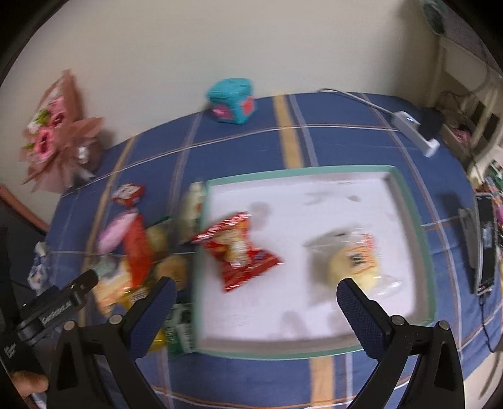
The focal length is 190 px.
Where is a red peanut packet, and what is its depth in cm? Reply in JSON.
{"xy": [243, 261], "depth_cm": 20.4}
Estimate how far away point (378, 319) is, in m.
0.062
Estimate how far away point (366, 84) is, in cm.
36.4
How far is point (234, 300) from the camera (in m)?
0.224
